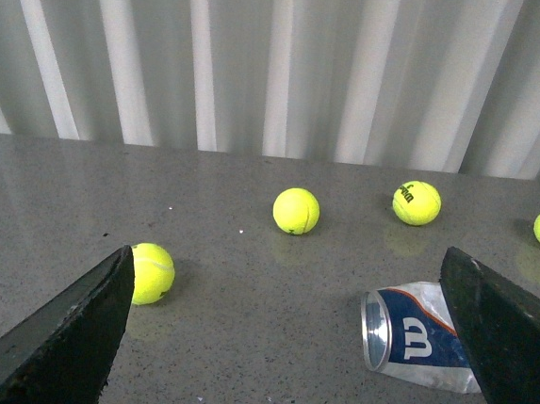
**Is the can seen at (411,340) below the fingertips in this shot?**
yes

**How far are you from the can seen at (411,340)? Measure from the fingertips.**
31.6 centimetres

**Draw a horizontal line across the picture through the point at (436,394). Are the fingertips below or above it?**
above

